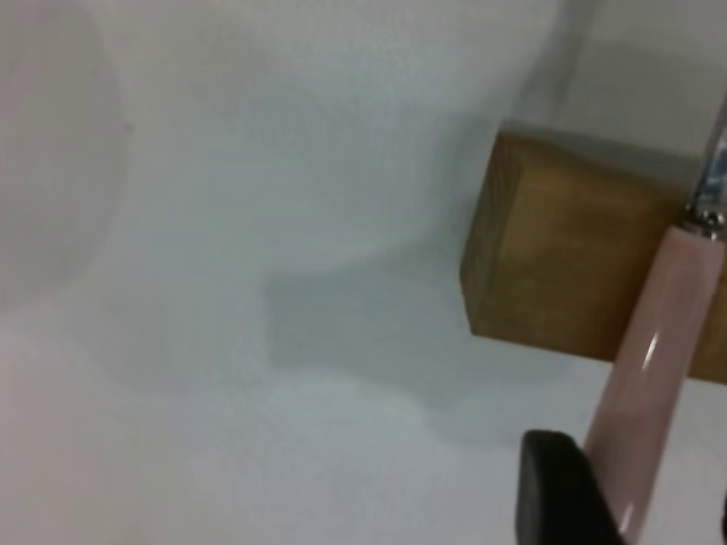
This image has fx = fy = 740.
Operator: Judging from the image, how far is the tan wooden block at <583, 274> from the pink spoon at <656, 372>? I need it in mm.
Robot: ~20 millimetres
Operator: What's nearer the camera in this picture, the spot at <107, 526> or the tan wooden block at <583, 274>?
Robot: the tan wooden block at <583, 274>
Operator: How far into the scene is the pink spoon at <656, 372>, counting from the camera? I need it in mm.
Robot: ~123 millimetres
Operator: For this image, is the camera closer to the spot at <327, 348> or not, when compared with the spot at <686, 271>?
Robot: no
